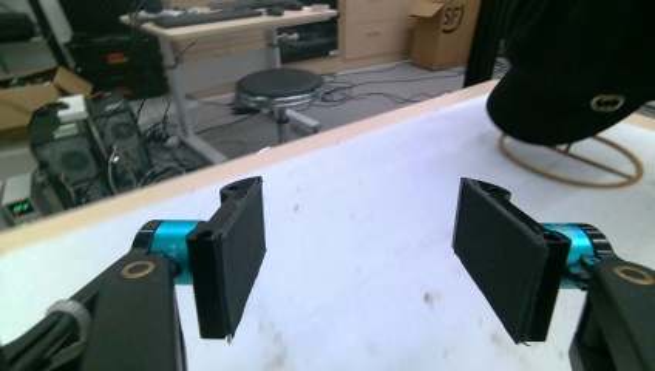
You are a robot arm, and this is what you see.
**Question:** The cap at x=580, y=70 and the point at x=144, y=116: which of them is farther from the lens?
**Answer:** The point at x=144, y=116.

**Question:** Which is nearer to us in this shot, the point at x=302, y=125 or the point at x=342, y=241?
**Answer:** The point at x=342, y=241.

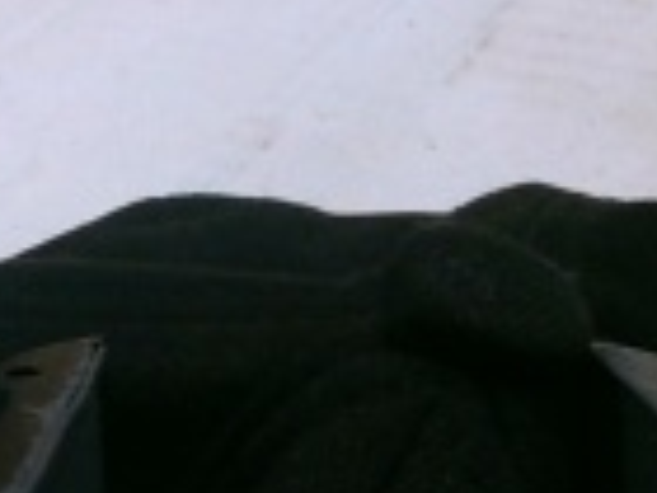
**Question:** The point at x=476, y=105 and the point at x=114, y=35: which of them is farther from the lens?
**Answer:** The point at x=114, y=35.

**Question:** Which is nearer to us in this shot, the point at x=504, y=476 or the point at x=21, y=218?
**Answer:** The point at x=504, y=476.

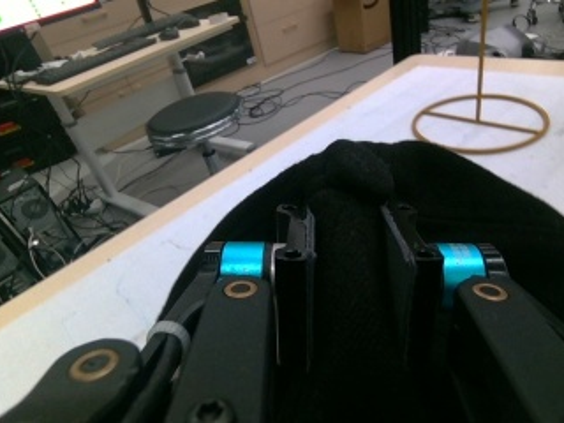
**Question:** The black cloth at x=356, y=256 and the point at x=97, y=147: which of them is farther from the lens?
**Answer:** The point at x=97, y=147.

**Question:** Which is nearer to us in this shot, the point at x=226, y=145 or the point at x=194, y=358?
**Answer:** The point at x=194, y=358.

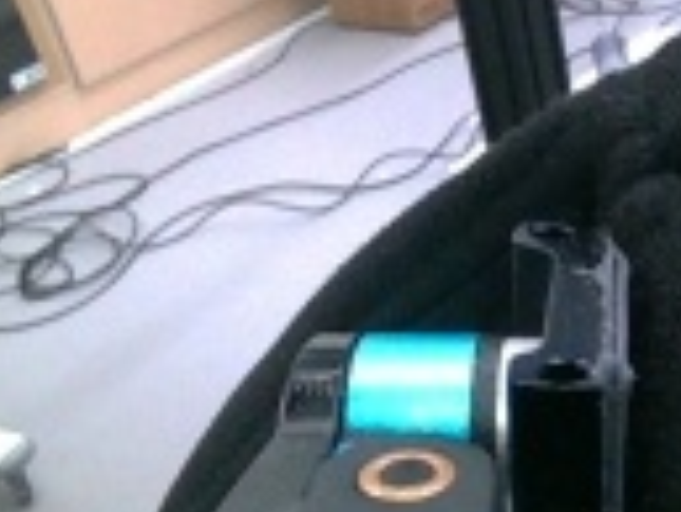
**Question:** The point at x=403, y=71 and the point at x=113, y=440: which of them is farther from the lens?
**Answer:** The point at x=403, y=71.

**Question:** Which is nearer to us in this shot, the point at x=372, y=160 or the point at x=256, y=65?
**Answer:** The point at x=372, y=160.

